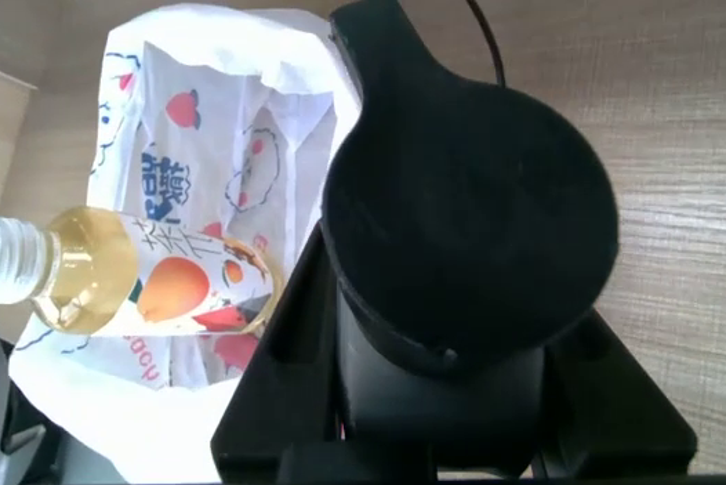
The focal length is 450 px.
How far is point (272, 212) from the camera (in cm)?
36.0
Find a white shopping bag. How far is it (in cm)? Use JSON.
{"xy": [231, 108], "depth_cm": 37.1}
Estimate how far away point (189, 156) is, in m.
0.367
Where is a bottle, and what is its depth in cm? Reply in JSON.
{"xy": [120, 275], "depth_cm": 23.1}
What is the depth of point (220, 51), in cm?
30.9
